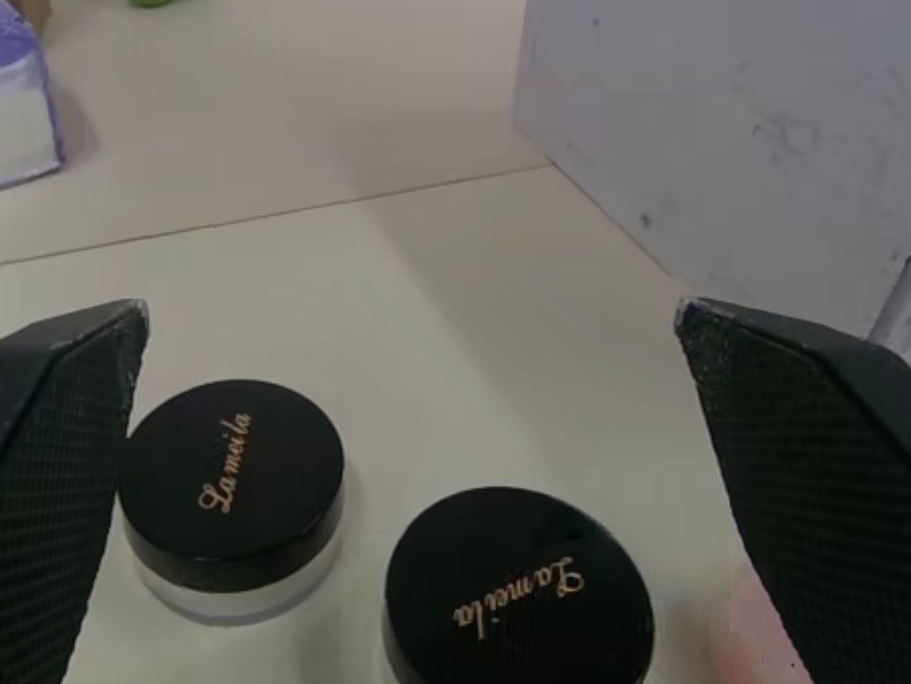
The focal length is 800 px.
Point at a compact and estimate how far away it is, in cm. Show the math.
Pixel: (518, 626)
Edges: (385, 608), (652, 608)
Span in pixels = 652 - 385 = 267 px
True span ≈ 5.2 cm
Distance from the camera = focal length · true span / span in pixels = 800 · 5.2 / 267 = 15.6 cm
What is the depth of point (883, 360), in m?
0.073
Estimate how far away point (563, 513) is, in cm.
16.9
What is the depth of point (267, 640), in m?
0.173
